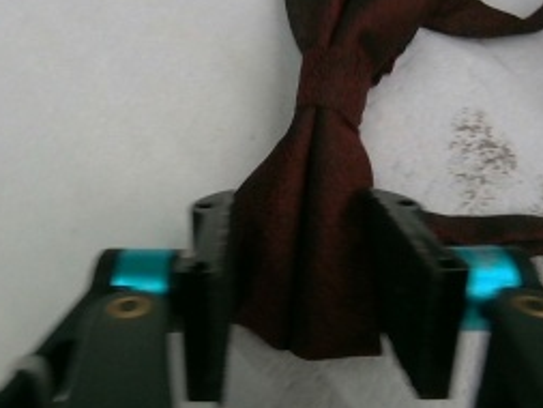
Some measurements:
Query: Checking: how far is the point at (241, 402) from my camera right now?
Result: The camera is separated from the point at (241, 402) by 4.1 inches.
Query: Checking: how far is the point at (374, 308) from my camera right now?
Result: The camera is separated from the point at (374, 308) by 3.6 inches.
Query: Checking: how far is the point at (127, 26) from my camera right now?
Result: The camera is separated from the point at (127, 26) by 5.4 inches.
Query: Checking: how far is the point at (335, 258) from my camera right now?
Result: The camera is separated from the point at (335, 258) by 3.6 inches.
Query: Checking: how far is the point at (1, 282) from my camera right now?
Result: The camera is separated from the point at (1, 282) by 4.4 inches.
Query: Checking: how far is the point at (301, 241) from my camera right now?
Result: The camera is separated from the point at (301, 241) by 3.7 inches.
